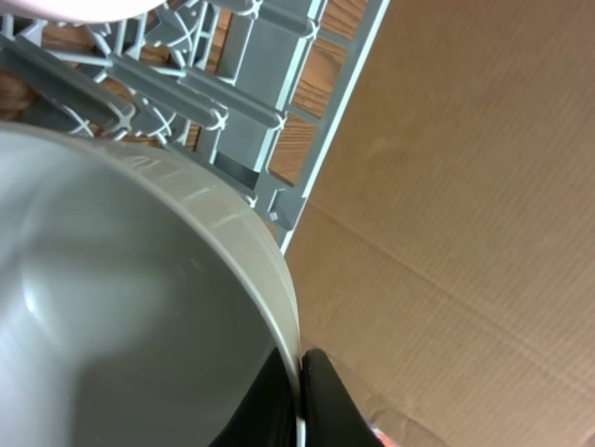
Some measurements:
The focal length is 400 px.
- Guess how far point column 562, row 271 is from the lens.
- 15.9 inches.
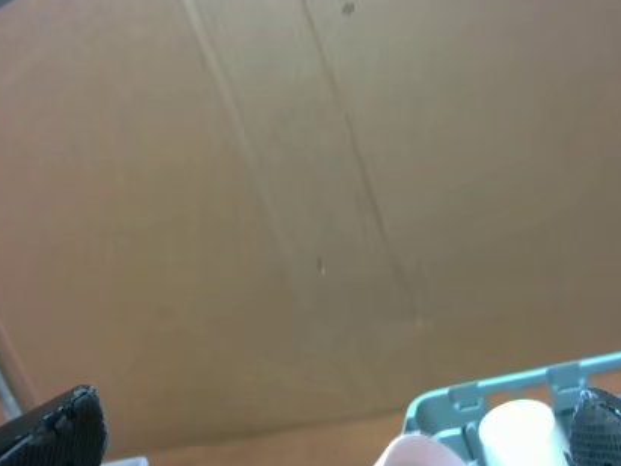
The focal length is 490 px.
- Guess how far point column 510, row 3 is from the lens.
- 21.1 inches.
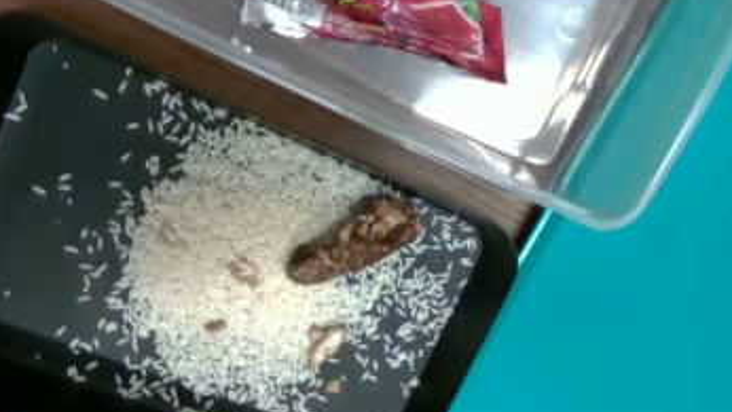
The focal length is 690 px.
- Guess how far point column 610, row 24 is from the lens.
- 14.1 inches.
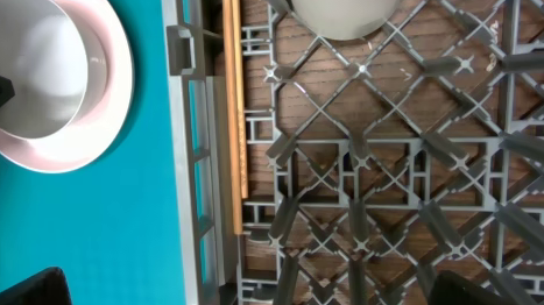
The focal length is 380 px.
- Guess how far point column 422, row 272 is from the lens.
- 11.9 inches.
